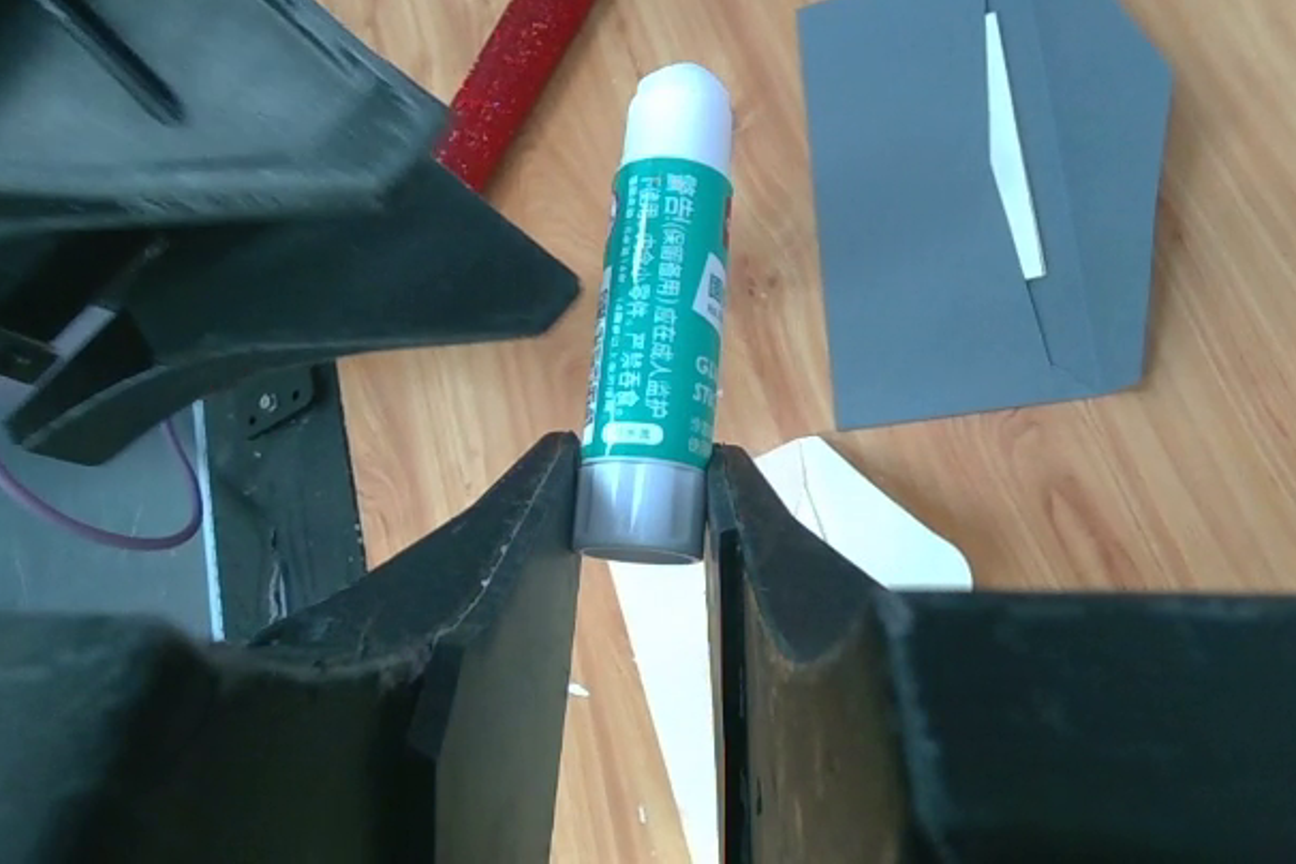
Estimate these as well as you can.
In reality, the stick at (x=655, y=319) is 1.8 cm wide.
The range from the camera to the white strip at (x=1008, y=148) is 40.0 cm.
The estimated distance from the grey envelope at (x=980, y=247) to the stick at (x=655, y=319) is 30.0 cm.
